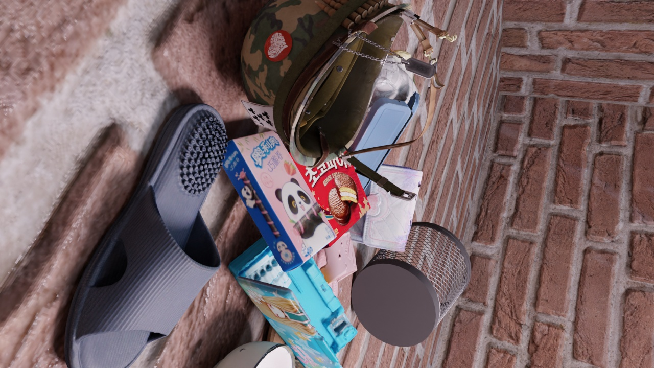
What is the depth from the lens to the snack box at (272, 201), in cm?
53.6
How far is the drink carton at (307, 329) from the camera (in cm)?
71.6
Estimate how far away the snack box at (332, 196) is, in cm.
67.4
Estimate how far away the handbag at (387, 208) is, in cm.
88.8
